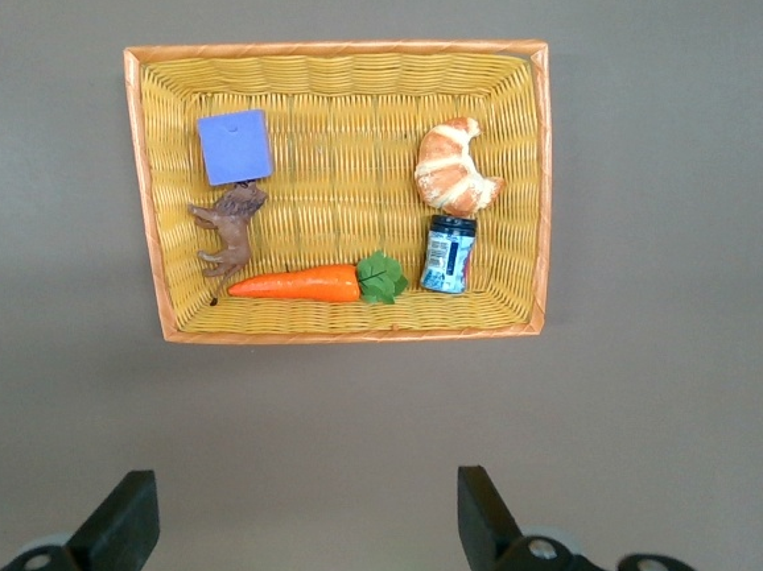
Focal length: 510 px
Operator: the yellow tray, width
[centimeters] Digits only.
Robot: 28.3
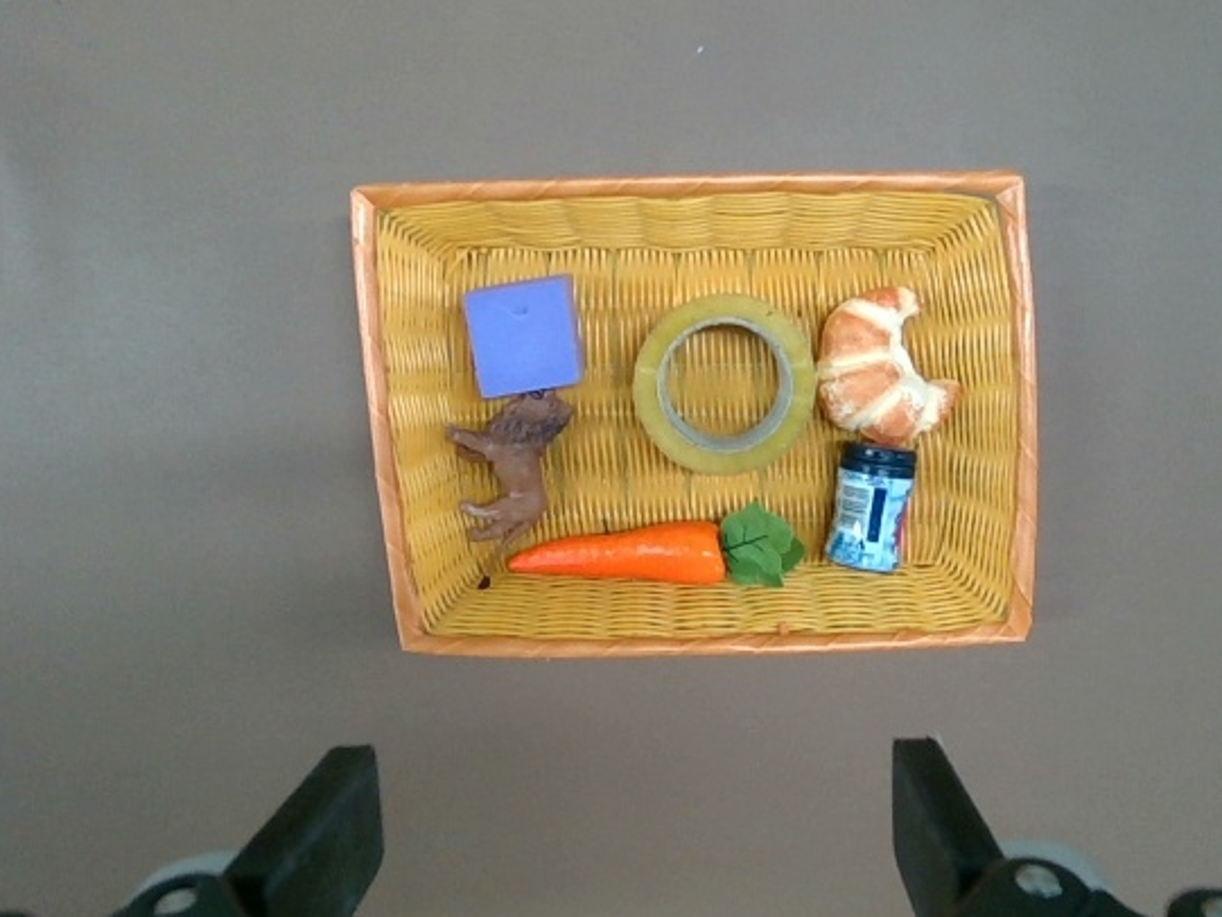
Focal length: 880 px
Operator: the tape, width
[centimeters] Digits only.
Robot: 11.1
